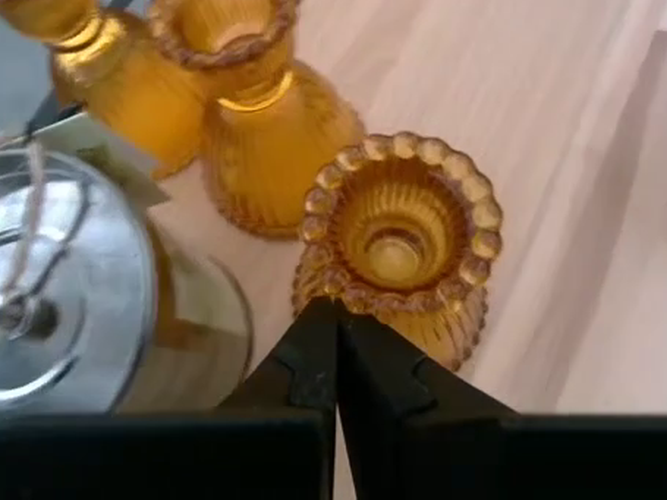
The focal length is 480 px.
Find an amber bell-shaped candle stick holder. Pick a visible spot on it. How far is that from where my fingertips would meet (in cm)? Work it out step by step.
Where the fingertips would meet: at (335, 324), depth ≈ 11.0 cm
Amber bell-shaped candle stick holder: at (138, 91), depth ≈ 17.3 cm
Ahead = object depth - fingertip depth = 17.3 - 11.0 = 6.3 cm
Right of the fingertips ≈ -6.6 cm
Down from the fingertips ≈ -7.4 cm
Straight-line distance = √(ahead² + right² + down²) = √(6.3² + (-6.6)² + (-7.4)²) = 11.7 cm
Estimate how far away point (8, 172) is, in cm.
11.5
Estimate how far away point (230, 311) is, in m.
0.160
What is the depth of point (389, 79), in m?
0.201
